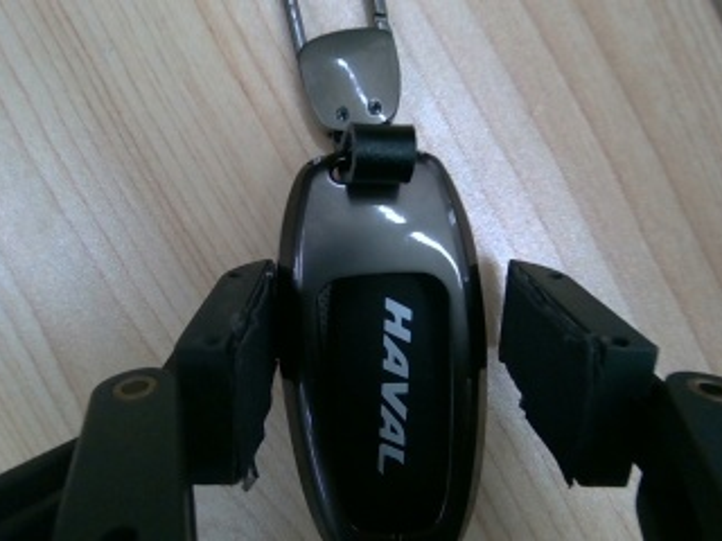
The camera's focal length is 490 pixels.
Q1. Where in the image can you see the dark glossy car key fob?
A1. column 380, row 373

